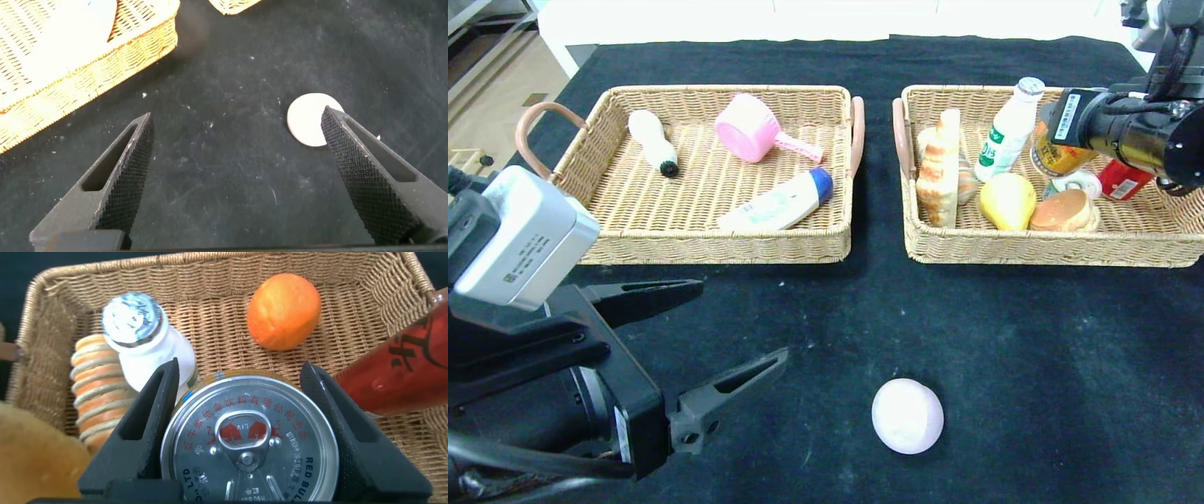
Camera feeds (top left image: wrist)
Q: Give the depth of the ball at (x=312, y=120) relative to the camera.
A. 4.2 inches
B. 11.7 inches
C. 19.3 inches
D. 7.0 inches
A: B
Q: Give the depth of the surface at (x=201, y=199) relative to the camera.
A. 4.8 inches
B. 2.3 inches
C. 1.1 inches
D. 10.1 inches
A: D
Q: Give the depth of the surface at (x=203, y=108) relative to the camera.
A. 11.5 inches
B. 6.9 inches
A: A
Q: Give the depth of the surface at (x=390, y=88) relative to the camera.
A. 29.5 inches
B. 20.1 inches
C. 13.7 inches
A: C
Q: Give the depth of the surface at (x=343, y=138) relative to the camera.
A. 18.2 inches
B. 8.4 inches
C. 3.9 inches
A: C
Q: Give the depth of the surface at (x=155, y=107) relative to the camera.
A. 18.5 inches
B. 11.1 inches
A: B
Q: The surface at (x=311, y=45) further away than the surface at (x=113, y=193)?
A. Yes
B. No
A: A
